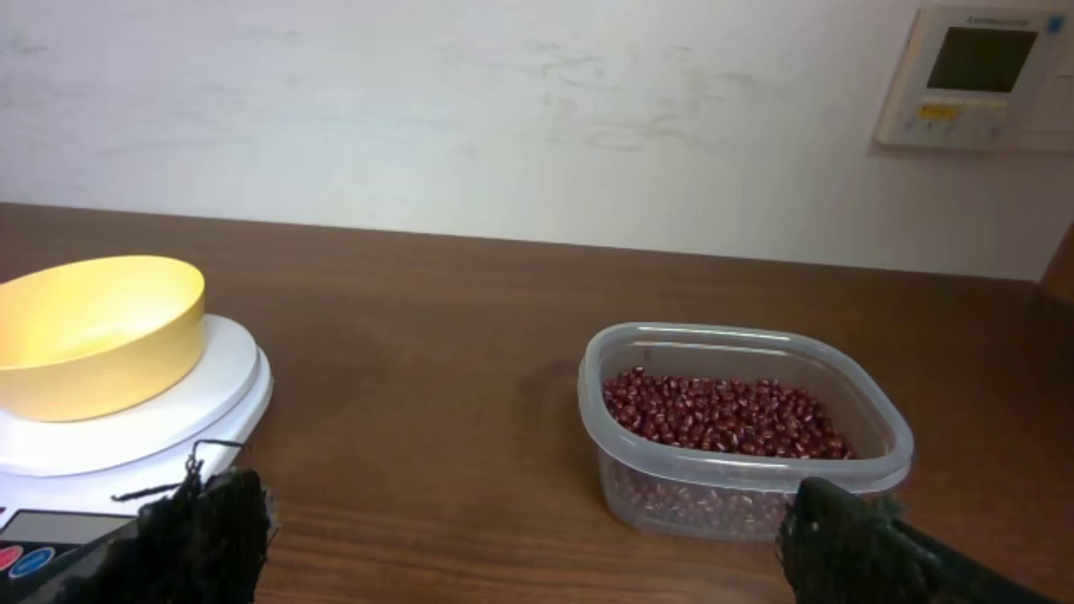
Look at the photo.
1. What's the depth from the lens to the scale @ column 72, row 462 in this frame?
270 millimetres.
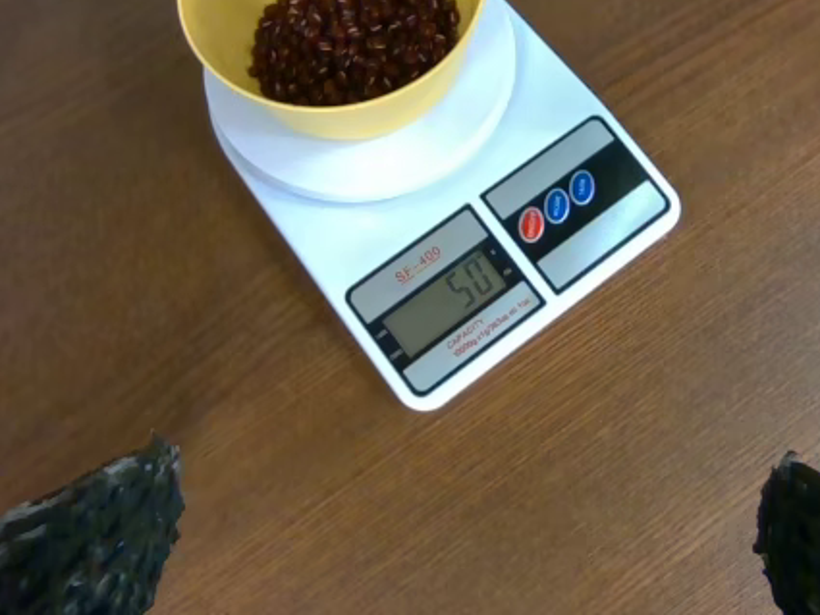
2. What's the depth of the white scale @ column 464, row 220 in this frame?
276 millimetres.
